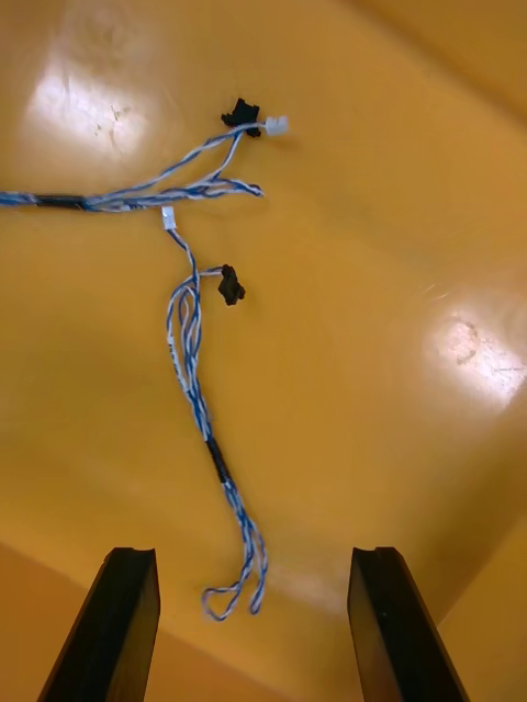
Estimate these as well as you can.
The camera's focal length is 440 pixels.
Point (412,80) — depth (cm)? Round it. Format: JSON -> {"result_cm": 16}
Estimate the camera's range to point (298,606). I need it in cm. Round it. Format: JSON -> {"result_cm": 20}
Give me the direct distance from point (312,520) to point (412,80). I need it in cm. Round it. Format: JSON -> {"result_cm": 18}
Along the optical axis, what's the offset from point (254,95) to point (312,520) (cm)? Round it. Format: JSON -> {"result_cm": 3}
In three-dimensional space, how far apart are point (508,326) and point (254,95) (cm)? Round it. Format: JSON -> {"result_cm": 14}
Who's farther from the camera here, point (348,676) or point (508,326)? Format: JSON -> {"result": "point (348,676)"}
If I drew a straight line from point (246,150) to point (348,676), how long would it be (cm)? Round it. Format: JSON -> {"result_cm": 24}
